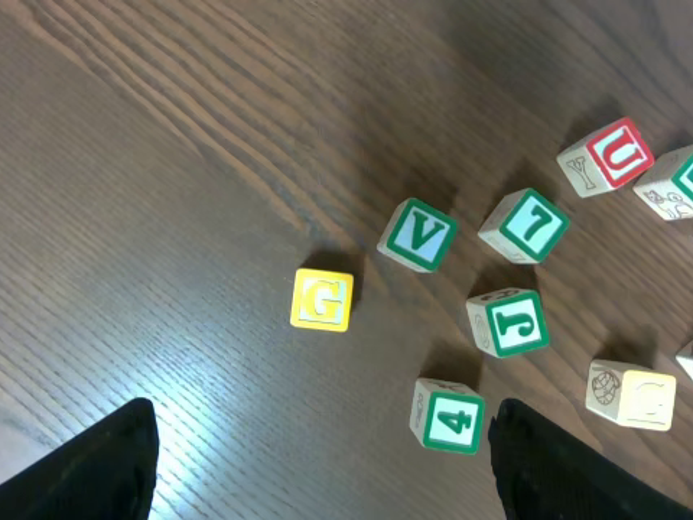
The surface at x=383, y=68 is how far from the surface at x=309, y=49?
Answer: 4.5 cm
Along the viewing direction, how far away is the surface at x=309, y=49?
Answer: 27.7 cm
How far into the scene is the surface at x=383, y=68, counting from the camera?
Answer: 28.1 cm
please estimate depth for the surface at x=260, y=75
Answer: 27.3 cm
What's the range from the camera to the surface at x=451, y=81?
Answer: 28.4 cm
